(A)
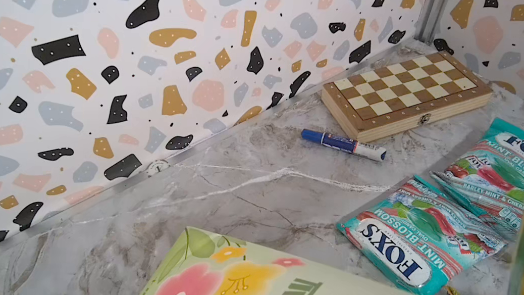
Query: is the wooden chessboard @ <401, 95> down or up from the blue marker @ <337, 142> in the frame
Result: up
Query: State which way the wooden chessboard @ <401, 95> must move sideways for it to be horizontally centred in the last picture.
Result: left
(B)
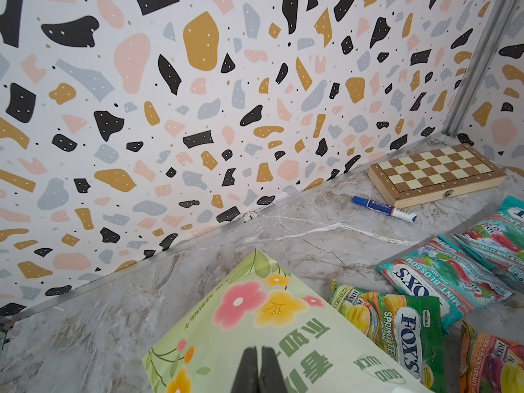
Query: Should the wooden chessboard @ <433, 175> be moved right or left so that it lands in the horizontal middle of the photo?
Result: left
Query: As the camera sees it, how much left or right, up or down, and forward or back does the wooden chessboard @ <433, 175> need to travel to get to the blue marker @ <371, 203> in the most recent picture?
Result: left: 13.9 cm, down: 5.9 cm, back: 0.4 cm
